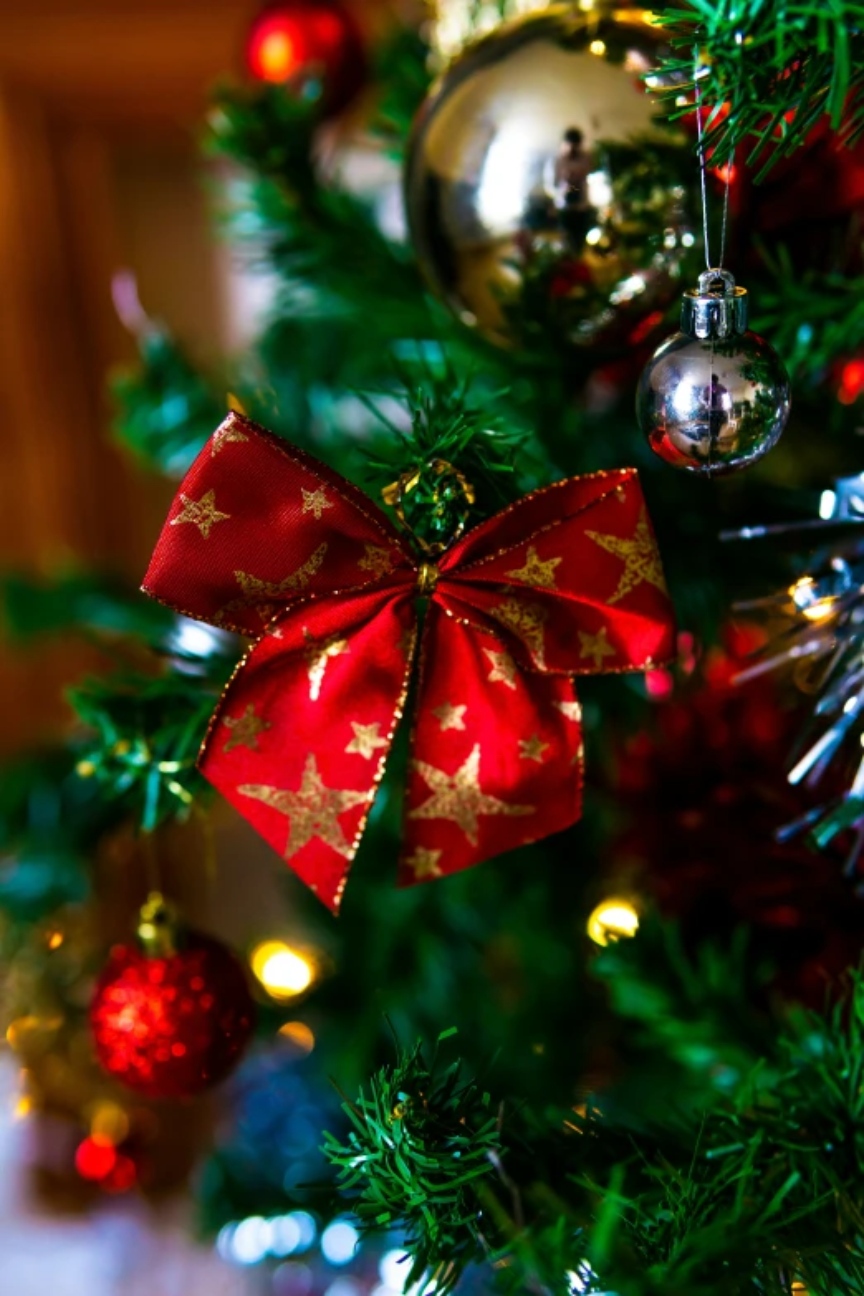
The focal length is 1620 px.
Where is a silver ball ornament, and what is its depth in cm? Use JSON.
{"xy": [714, 386], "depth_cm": 30.5}
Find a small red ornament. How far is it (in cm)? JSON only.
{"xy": [171, 1010], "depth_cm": 36.0}
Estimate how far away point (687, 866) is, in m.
0.429
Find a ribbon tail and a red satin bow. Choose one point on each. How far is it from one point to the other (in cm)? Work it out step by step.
Ribbon tail: at (315, 730), depth ≈ 33.0 cm
Red satin bow: at (363, 652), depth ≈ 32.7 cm
Gap across the image ≈ 1.9 cm
Depth gap = 33.0 - 32.7 = 0.3 cm
Distance = sqrt(gap across the image^2 + depth gap^2) = sqrt(1.9^2 + 0.3^2) = 1.9 cm
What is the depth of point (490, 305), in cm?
37.3
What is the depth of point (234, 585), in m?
0.324
